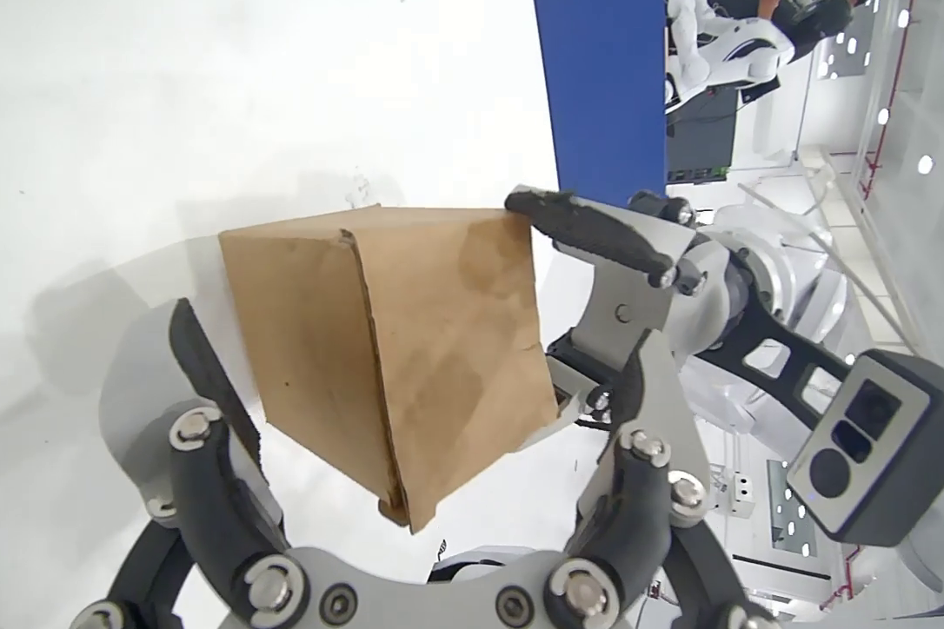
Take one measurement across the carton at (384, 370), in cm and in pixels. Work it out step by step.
Actual size ≈ 11.4 cm
Opposite edges: (259, 391), (541, 345)
Size in pixels = √((541 − 259)² + (391 − 345)²) = 286 px
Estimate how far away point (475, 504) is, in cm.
41.8
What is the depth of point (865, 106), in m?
4.687
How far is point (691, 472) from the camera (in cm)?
8.3
